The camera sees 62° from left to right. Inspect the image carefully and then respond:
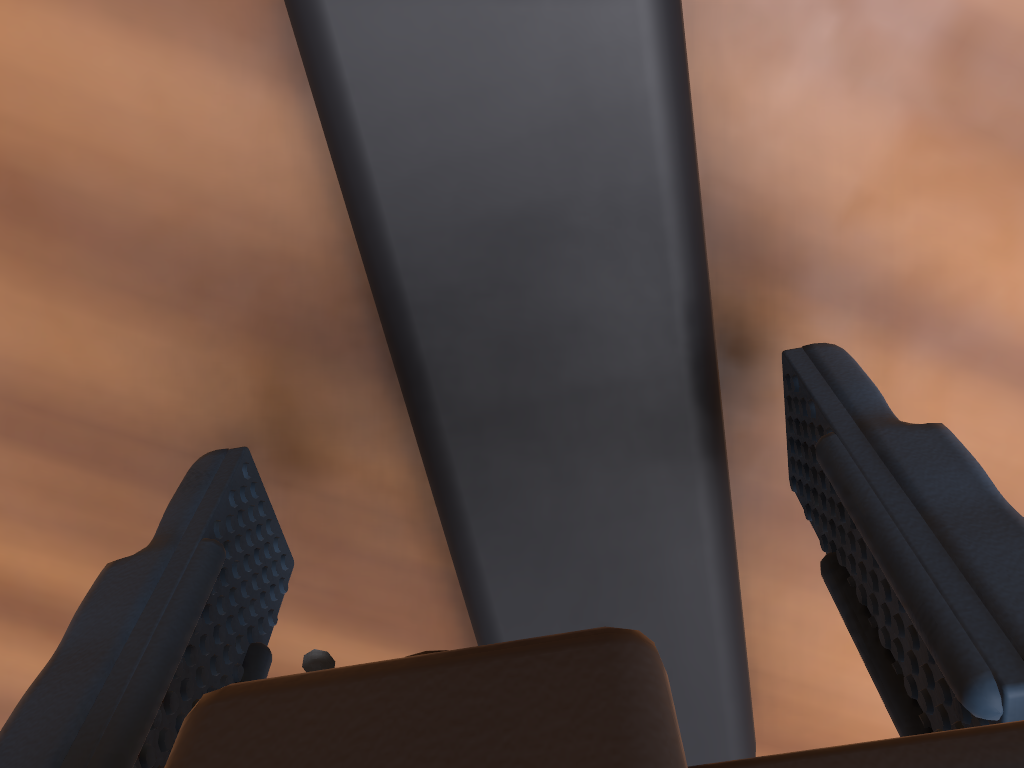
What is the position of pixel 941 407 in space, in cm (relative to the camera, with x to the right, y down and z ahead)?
(8.9, 0.5, 17.8)

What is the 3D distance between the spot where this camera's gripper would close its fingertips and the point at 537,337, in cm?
2.4

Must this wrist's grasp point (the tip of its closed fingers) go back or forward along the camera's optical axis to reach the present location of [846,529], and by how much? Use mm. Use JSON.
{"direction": "back", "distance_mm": 32}

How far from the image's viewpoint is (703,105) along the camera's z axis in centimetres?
15.0

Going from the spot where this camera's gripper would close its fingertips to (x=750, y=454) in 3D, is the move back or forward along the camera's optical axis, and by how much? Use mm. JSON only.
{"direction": "forward", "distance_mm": 26}

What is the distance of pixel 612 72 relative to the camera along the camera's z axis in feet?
0.426

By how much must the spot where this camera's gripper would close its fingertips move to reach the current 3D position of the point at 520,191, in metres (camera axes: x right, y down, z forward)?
(0.000, -0.045, -0.019)

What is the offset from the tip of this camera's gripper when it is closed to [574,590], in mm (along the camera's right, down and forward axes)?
(11, 28, 21)

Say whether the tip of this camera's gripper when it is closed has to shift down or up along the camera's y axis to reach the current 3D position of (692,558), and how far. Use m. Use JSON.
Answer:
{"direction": "down", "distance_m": 0.021}

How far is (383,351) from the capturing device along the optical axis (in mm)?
172

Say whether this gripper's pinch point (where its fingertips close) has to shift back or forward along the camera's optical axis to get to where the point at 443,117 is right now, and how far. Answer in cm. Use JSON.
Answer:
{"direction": "back", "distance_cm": 2.5}

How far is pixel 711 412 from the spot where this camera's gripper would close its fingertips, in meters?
0.037

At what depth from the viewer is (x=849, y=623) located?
12.3cm

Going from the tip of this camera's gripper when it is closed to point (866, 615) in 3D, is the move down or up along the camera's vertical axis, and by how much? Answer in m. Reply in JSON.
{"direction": "down", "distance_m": 0.018}

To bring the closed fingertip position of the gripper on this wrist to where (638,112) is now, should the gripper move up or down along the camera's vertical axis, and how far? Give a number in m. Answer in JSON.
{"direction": "up", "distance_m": 0.056}

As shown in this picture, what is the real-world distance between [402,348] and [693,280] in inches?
2.05

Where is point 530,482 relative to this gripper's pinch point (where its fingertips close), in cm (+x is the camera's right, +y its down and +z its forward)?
(0.2, 0.4, 0.8)

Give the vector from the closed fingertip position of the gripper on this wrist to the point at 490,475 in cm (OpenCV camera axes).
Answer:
(-0.6, 0.3, 0.7)

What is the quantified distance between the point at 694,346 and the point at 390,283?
0.054m

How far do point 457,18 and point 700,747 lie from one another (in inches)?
6.52
